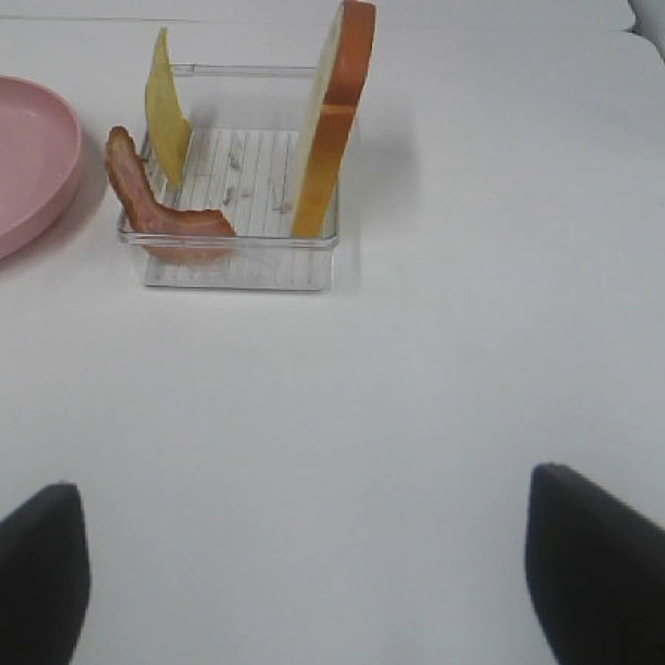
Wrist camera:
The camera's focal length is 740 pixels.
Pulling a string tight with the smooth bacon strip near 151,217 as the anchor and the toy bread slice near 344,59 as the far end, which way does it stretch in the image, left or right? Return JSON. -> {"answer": "right"}
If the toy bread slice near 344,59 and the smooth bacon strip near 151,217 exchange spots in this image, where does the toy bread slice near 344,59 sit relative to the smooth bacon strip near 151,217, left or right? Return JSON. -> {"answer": "left"}
